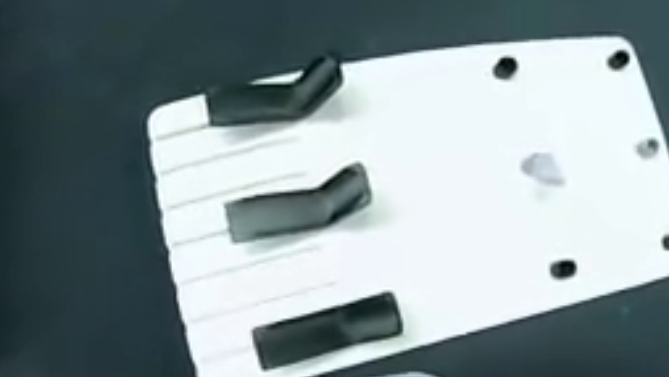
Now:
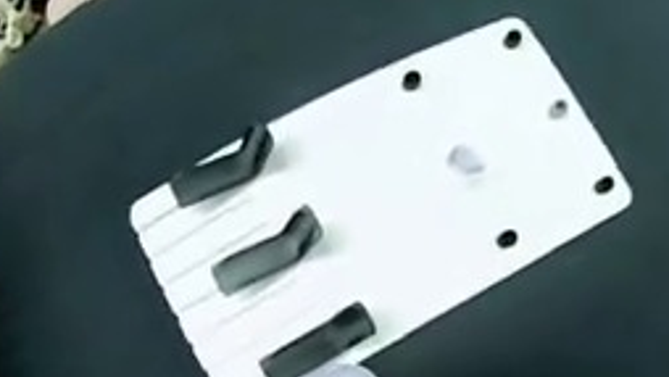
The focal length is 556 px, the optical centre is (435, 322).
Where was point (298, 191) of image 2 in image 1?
[353, 146]
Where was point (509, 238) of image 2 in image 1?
[566, 269]
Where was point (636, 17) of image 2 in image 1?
out of view
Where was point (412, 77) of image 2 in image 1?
[506, 64]
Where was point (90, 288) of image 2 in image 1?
[79, 191]
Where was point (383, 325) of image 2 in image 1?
[410, 327]
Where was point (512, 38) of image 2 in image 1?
[618, 58]
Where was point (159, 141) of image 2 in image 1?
[205, 49]
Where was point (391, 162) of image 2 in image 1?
[462, 146]
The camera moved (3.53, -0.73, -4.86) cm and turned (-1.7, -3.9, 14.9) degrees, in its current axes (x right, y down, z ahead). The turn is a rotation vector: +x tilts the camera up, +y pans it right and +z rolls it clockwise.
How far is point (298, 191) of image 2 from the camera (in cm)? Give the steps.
Match in image 1: (353, 146)
Lens distortion: too large to triangulate
Depth by eye ~ 32.9 cm
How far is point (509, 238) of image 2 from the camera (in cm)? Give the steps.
Match in image 1: (566, 269)
Lens distortion: small
Without the rotation = (566, 269) rotated by (1.7, 3.9, -14.9) degrees = (586, 214)
Parallax in x = 586 - 509 = 77 px
Pixels from centre = 586 - 435 = 151 px
Depth = (focal length * move right - pixels from centre * move ahead) / parallax = (556 * 3.53 - 151 * (-4.86)) / 77 = (1962.68 - (-733.86)) / 77 = 2696.54 / 77 = 35.0 cm
